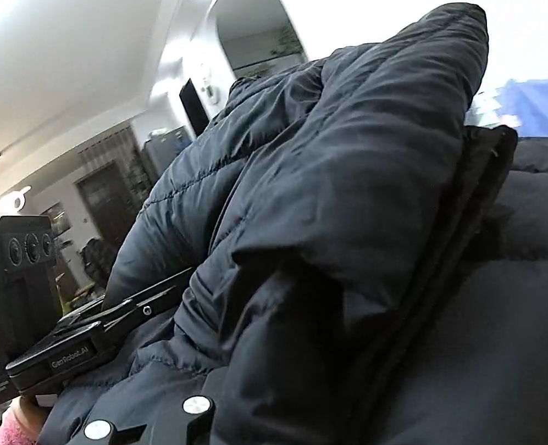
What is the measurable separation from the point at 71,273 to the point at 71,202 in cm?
101.9

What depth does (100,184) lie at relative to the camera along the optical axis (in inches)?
172.87

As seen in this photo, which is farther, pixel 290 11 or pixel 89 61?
pixel 89 61

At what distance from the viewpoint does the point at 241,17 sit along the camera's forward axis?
9.550ft

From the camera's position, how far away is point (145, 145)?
4.445 m

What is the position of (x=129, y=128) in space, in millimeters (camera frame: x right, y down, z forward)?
(-2096, -1386, 4449)

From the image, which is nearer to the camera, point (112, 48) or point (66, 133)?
point (112, 48)

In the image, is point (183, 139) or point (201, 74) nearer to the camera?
point (201, 74)

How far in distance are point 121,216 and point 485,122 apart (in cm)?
454.9

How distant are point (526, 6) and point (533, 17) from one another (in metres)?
0.045

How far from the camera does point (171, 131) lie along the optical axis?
4366 millimetres

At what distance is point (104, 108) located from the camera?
3.992 metres

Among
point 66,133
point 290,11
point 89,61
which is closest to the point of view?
point 290,11

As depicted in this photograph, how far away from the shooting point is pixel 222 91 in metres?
3.163

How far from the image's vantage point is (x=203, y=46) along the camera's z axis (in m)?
3.157

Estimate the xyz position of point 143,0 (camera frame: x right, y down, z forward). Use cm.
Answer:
(-114.8, -190.2, 226.0)

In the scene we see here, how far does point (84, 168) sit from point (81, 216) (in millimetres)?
693

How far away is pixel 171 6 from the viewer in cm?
250.7

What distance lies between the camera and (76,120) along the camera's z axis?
12.660 ft

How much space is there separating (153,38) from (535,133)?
3407 mm

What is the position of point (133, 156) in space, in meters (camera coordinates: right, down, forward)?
(-2.002, -0.970, 4.480)

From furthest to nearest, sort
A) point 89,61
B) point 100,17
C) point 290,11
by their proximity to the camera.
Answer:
point 89,61 → point 100,17 → point 290,11

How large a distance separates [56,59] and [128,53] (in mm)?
819
